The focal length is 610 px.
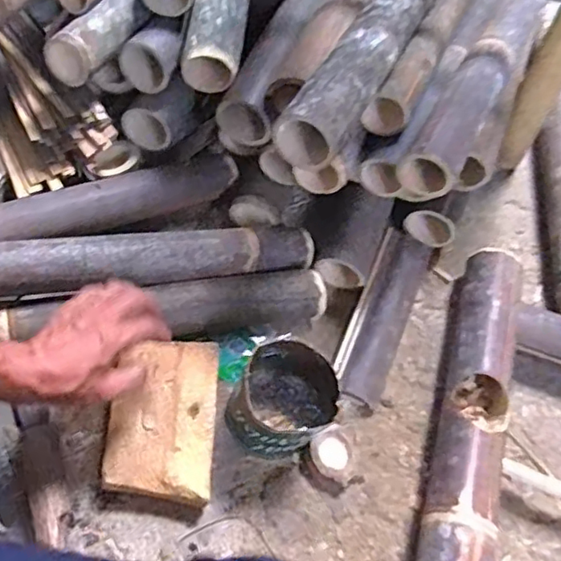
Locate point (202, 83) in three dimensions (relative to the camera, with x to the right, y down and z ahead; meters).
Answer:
(-0.095, -0.242, 0.726)

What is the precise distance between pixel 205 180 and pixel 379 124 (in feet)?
0.774

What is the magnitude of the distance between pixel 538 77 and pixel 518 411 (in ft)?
1.408

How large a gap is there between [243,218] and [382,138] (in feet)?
0.666

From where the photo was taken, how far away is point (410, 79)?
71.7cm

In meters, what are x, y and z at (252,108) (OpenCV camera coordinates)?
(-0.035, -0.213, 0.744)

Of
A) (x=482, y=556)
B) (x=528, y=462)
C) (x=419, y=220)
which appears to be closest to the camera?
(x=482, y=556)

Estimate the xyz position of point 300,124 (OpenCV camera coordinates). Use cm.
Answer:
(1.9, -15.4, 59.9)

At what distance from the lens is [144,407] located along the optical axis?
2.202 feet

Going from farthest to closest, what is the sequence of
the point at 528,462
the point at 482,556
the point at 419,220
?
the point at 419,220 → the point at 528,462 → the point at 482,556

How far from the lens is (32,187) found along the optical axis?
2.483 feet

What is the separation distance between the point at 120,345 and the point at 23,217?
0.245 m

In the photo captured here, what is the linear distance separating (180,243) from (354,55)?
0.288 m

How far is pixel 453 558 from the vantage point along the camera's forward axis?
628 mm

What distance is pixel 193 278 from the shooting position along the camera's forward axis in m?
0.733

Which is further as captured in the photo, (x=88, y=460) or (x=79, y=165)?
(x=79, y=165)

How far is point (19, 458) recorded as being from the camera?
0.654 m

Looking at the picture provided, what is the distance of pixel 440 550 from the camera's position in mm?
635

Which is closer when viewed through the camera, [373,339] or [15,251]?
[15,251]

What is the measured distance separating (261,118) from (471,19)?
1.191 feet

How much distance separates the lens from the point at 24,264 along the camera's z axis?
2.097 ft

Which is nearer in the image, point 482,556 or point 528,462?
point 482,556

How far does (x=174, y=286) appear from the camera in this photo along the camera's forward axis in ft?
2.375
